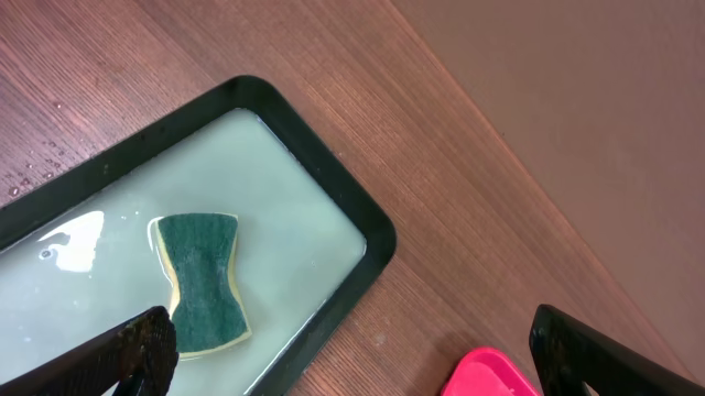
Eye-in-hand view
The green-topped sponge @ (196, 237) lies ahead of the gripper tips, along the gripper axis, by 12.7cm.
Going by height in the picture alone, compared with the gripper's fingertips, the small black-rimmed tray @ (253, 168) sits higher.
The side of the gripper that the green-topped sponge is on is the left.
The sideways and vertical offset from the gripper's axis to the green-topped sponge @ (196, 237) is 10.2cm to the left and 5.3cm down.
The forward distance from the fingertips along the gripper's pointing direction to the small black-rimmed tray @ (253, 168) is 20.7cm.
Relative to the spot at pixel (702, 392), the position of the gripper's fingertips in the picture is higher.
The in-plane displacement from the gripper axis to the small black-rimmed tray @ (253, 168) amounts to 8.2cm to the left and 3.6cm down.
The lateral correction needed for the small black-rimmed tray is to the left.
